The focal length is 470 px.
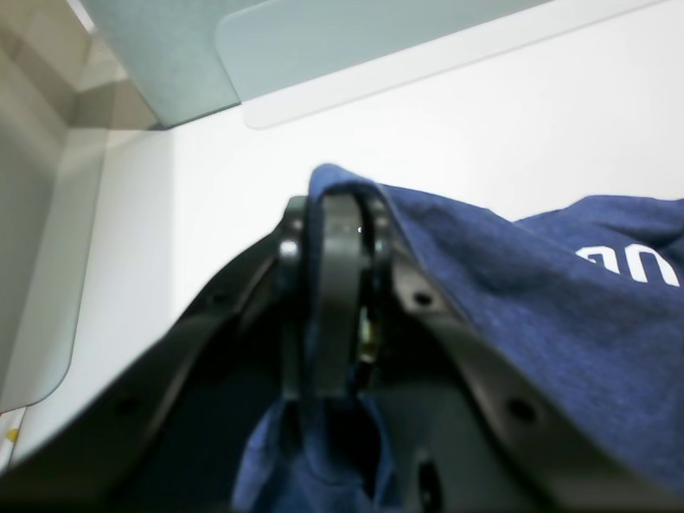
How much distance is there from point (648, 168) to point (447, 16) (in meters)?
0.258

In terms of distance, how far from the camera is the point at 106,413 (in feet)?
0.199

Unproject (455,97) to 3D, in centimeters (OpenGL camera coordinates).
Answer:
(11.2, 15.8, -46.6)

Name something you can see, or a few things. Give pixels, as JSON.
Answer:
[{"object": "t-shirt", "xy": [594, 343]}]

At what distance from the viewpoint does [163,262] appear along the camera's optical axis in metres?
0.434

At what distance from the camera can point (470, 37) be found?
0.504 meters

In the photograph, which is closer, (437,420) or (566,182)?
(437,420)

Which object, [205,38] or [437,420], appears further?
[205,38]

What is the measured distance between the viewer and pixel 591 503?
0.167ft

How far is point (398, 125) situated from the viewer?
0.463 m

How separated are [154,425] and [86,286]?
43.8cm

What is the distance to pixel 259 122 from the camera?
512 millimetres

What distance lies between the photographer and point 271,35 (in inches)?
19.10

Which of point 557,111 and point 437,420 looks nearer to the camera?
point 437,420

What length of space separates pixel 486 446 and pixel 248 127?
1.654 feet

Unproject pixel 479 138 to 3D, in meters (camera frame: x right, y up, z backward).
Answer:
(0.125, 0.107, -0.428)

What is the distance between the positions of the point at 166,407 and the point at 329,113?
469 mm

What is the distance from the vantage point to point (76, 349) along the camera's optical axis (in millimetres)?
401
